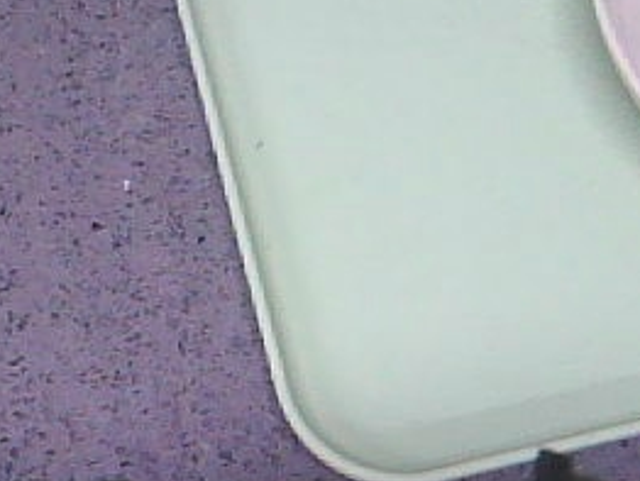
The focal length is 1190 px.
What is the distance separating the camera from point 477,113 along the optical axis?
14.83 inches

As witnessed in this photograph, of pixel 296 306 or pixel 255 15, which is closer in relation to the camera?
pixel 296 306

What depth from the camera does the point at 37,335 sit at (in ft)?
1.11

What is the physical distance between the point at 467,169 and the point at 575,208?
3.4cm

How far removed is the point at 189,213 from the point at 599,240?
0.12 meters

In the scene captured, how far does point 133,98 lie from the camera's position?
1.237 feet

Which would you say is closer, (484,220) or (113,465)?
(113,465)

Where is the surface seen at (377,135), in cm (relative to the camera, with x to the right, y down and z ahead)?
(1.8, -3.3, 37.2)

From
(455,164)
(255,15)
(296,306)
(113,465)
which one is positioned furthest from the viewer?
(255,15)

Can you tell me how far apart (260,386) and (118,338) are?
4.3cm

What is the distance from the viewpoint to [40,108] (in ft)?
1.23

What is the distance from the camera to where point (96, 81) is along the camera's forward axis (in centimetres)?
38.0

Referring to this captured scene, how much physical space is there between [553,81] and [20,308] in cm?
17.9

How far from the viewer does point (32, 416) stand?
0.33 m

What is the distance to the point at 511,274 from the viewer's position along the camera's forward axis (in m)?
0.35

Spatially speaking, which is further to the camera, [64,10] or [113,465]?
[64,10]

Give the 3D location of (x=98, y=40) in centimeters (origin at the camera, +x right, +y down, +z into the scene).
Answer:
(-7.1, -6.4, 38.7)

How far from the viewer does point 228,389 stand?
1.090ft

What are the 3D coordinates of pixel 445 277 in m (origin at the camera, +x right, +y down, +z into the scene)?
(0.037, 0.011, 0.350)

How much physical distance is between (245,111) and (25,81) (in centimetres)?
7.0

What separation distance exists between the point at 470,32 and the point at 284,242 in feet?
0.32

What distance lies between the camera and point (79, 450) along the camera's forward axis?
1.059 feet

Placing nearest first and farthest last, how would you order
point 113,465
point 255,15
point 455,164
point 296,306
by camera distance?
1. point 113,465
2. point 296,306
3. point 455,164
4. point 255,15
